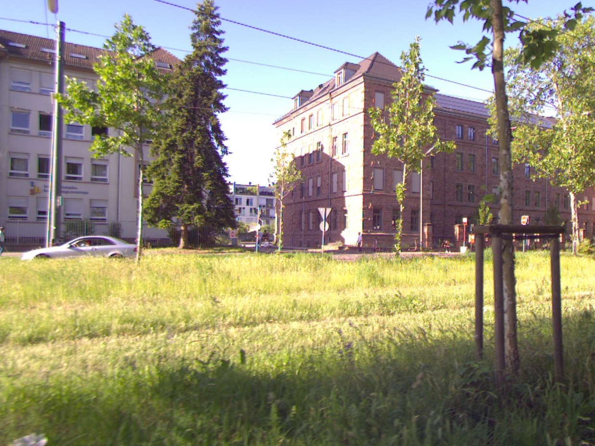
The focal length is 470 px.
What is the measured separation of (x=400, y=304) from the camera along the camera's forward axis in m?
8.63

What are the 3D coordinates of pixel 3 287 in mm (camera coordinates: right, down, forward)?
(-5443, 1163, 9533)

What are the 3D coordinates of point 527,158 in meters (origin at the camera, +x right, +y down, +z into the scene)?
(11.80, -3.20, 23.18)

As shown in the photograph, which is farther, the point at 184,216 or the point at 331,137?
the point at 331,137

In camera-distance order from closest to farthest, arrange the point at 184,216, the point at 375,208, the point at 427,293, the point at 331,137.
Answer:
the point at 427,293 < the point at 184,216 < the point at 375,208 < the point at 331,137

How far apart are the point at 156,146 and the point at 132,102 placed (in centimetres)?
1816

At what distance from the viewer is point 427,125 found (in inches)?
696

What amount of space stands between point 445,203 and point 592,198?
99.8 ft

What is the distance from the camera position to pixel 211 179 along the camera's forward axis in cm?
3467

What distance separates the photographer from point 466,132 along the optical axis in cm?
5850

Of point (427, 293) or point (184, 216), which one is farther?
point (184, 216)

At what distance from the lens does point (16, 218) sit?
39.4m

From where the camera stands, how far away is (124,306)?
24.5 ft

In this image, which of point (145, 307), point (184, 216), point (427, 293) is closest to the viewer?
point (145, 307)

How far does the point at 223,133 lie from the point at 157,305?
94.2ft

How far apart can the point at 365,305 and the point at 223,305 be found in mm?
2495

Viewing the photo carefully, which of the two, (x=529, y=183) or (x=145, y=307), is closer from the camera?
(x=145, y=307)

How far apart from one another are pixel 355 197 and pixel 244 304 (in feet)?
128

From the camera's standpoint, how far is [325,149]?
52.2 meters

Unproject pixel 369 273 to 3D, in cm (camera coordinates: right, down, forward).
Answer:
(197, 131, 1265)

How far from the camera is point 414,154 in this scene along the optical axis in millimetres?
19074

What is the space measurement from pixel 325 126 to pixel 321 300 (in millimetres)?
45351

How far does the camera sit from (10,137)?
129ft
